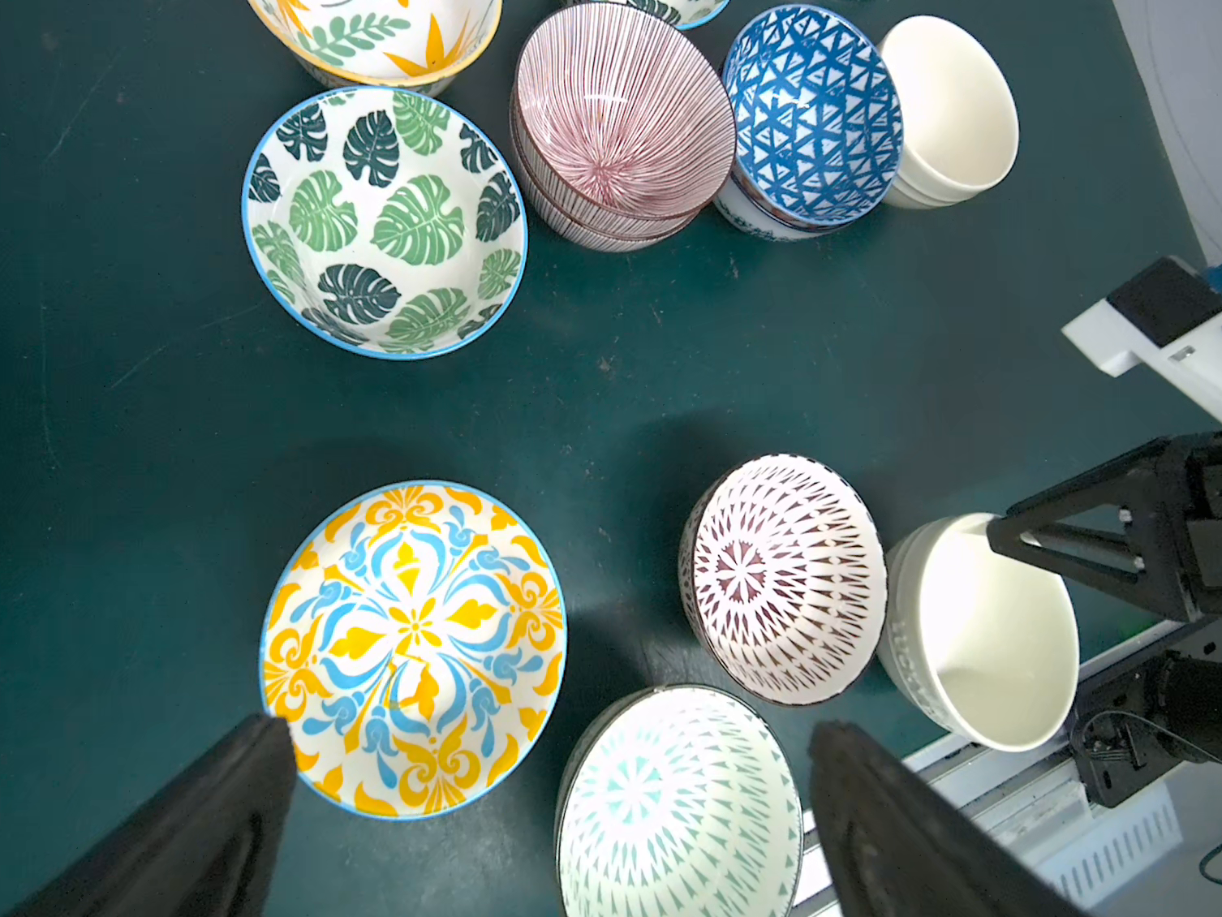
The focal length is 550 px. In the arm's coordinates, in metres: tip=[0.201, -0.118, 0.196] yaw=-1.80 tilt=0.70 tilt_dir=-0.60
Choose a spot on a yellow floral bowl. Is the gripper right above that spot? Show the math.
Yellow floral bowl: pixel (410, 648)
Where the gripper would land: (446, 622)
Gap right in the picture ≈ -0.016 m
Gap up in the picture ≈ -0.011 m
Picture right, in the arm's axes = (cos(yaw), sin(yaw)) = (cos(-1.80), sin(-1.80)) = (-0.227, -0.974)
Picture up, in the arm's axes = (-sin(yaw), cos(yaw)) = (0.974, -0.227)
Move = gap right × picture right + gap up × picture up = -0.016 × (-0.227, -0.974) + (-0.011) × (0.974, -0.227) = (-0.007, 0.018) m
Goal = tip + move = (0.201, -0.118) + (-0.007, 0.018) = (0.194, -0.100) m
Length of the move = √((-0.007)² + 0.018²) = 0.019 m
Lined up (within 0.02 m)? 0.019 < 0.02, so yes
